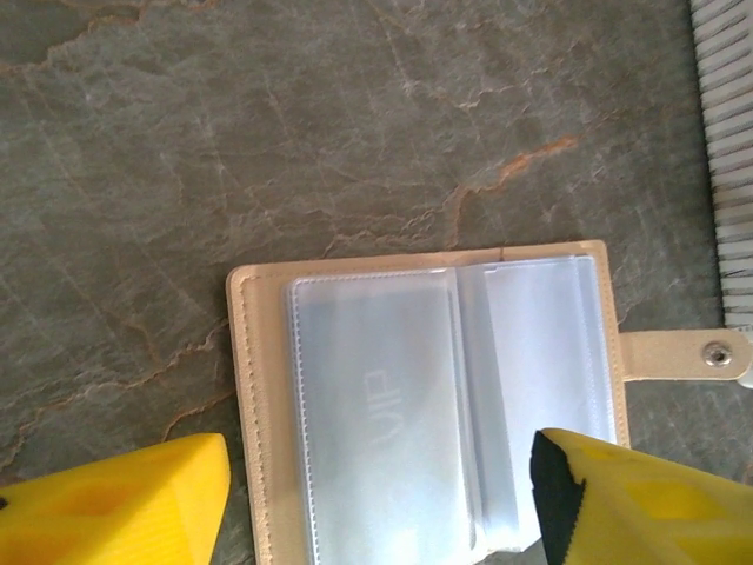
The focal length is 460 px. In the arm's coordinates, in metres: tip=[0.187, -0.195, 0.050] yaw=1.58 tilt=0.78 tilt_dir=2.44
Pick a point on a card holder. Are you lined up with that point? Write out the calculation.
Card holder: at (424, 401)
Going straight down, the gripper lands at: (309, 428)
Gap right in the image ≈ 0.036 m
Gap up in the image ≈ 0.005 m
Image right, in the arm's axes = (cos(yaw), sin(yaw)) = (cos(1.58), sin(1.58)) = (-0.009, 1.000)
Image up, in the arm's axes = (-sin(yaw), cos(yaw)) = (-1.000, -0.009)
Move = gap right × image right + gap up × image up = 0.036 × (-0.009, 1.000) + 0.005 × (-1.000, -0.009) = (-0.005, 0.036) m
Target = tip + move = (0.187, -0.195) + (-0.005, 0.036) = (0.182, -0.159) m
Distance to move = √((-0.005)² + 0.036²) = 0.036 m
Lined up (within 0.02 m)? 0.036 ≥ 0.02, so no
